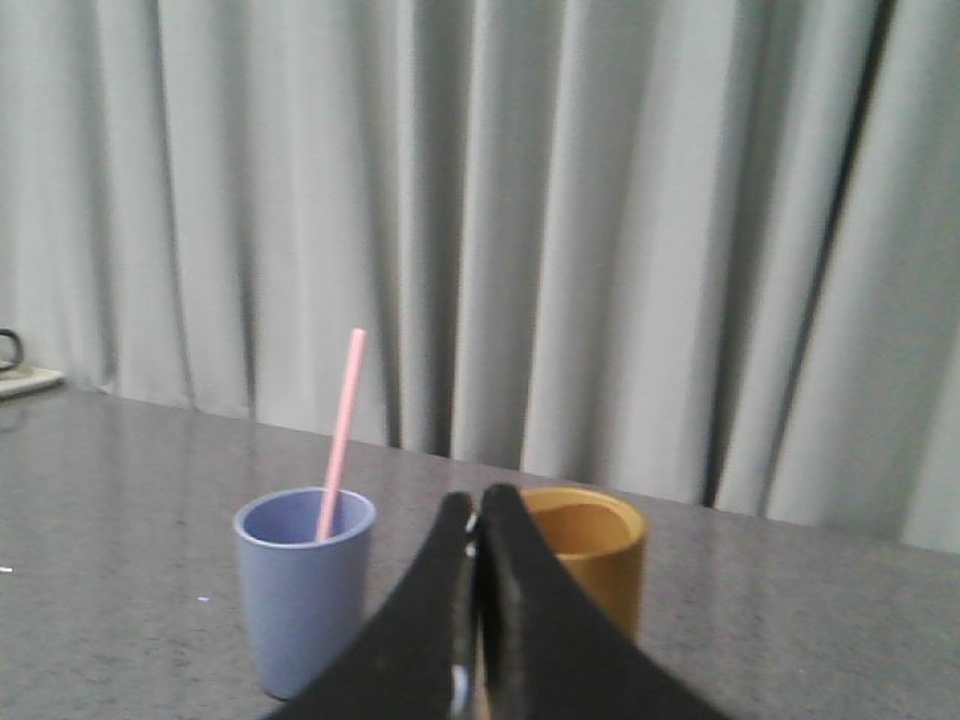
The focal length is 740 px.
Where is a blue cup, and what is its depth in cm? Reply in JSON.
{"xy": [302, 584], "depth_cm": 40.1}
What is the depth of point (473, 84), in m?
0.734
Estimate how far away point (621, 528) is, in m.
0.386
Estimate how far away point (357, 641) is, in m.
0.074
